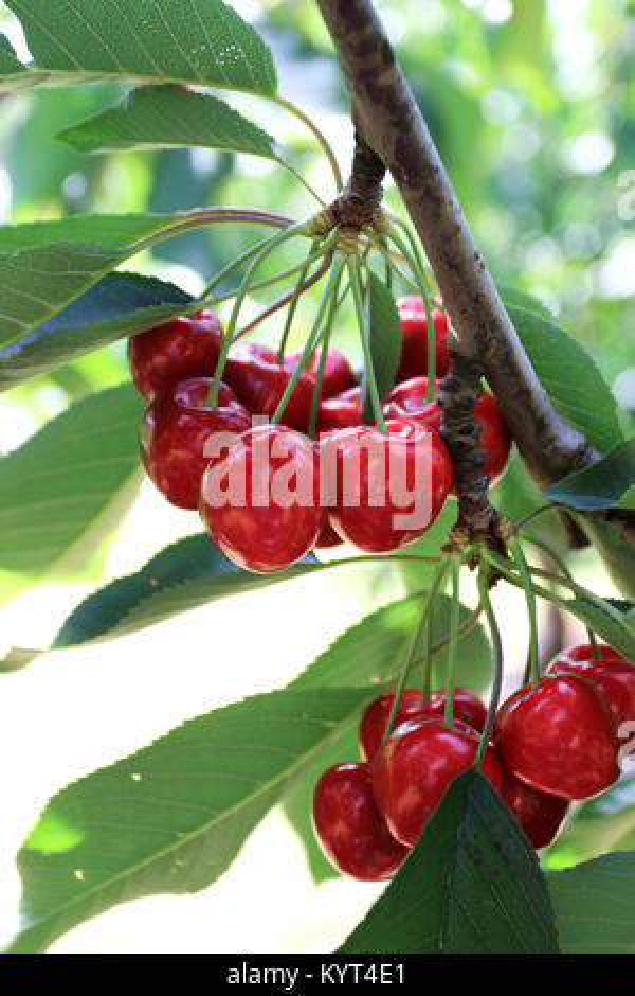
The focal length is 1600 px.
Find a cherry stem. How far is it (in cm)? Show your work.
Pixel: (496, 662)
Edge pixels: (479, 763), (487, 564)
Size in pixels = sqrt((487 - 479)^2 + (763 - 564)^2) = 199 px
Real size: about 3.5 cm
Distance = focal length * real size / size in pixels = 1600 * 3.5 / 199 = 28.1 cm
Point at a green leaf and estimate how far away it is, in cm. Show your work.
Pixel: (170, 126)
Edge pixels: (62, 132), (271, 138)
Size in pixels = sqrt((271 - 62)^2 + (138 - 132)^2) = 209 px
Real size: about 3.8 cm
Distance = focal length * real size / size in pixels = 1600 * 3.8 / 209 = 29.1 cm
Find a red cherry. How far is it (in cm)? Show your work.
Pixel: (263, 499)
Edge pixels: (257, 571), (271, 427)
Size in pixels = sqrt((271 - 257)^2 + (571 - 427)^2) = 145 px
Real size: about 2.3 cm
Distance = focal length * real size / size in pixels = 1600 * 2.3 / 145 = 25.4 cm
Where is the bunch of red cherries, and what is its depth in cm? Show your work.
Pixel: (288, 441)
Edge pixels: (144, 420), (504, 467)
Size in pixels = sqrt((504 - 144)^2 + (467 - 420)^2) = 363 px
Real size: about 6.2 cm
Distance = focal length * real size / size in pixels = 1600 * 6.2 / 363 = 27.3 cm
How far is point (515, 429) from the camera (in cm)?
29.3
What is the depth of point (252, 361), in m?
0.299
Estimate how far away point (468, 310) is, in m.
0.267
